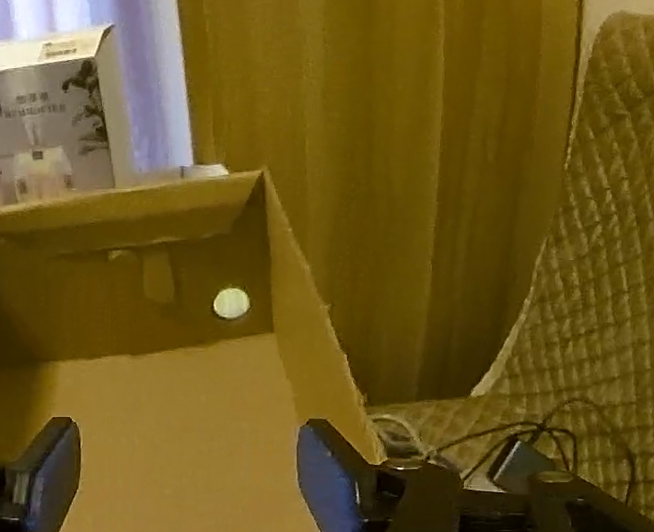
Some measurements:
quick q: the spot at <335, 455> farther from cam than the spot at <93, 439>?
nope
quick q: the spot at <298, 264> farther from cam than the spot at <430, 129>?
nope
quick q: the spot at <331, 509> farther from cam than the spot at <376, 154>?
nope
Between the spot at <430, 129> and the spot at <331, 509>, how far is it?
29.5 inches
Guess how far the spot at <470, 160> is from the lens.
34.1 inches
Can you measure the spot at <470, 160> to the spot at <376, 154>?
5.2 inches
